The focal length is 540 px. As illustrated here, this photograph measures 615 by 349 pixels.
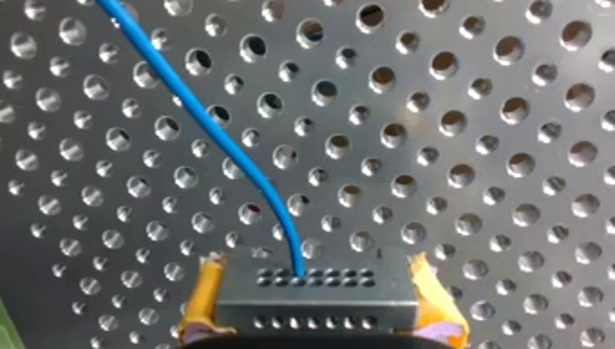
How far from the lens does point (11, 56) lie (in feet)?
0.649

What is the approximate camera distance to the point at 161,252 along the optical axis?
0.736ft

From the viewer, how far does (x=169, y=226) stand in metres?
0.219

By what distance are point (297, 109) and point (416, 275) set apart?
8.9 centimetres

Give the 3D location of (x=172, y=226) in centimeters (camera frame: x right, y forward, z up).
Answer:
(-5.4, 21.9, -2.1)

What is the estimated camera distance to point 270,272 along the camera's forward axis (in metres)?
0.119

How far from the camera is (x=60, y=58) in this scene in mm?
197

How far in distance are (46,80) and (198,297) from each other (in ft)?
0.407

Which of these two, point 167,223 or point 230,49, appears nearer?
point 230,49

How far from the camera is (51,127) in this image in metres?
0.207

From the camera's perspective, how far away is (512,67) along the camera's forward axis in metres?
0.179

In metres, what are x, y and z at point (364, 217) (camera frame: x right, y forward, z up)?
(0.022, 0.207, -0.017)

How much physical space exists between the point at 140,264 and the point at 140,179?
0.124ft

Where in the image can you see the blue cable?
[217,132]

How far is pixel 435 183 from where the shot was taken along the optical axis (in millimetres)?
198

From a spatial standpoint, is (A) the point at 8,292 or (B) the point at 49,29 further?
(A) the point at 8,292

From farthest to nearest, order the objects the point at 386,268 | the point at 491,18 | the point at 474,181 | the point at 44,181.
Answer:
1. the point at 44,181
2. the point at 474,181
3. the point at 491,18
4. the point at 386,268
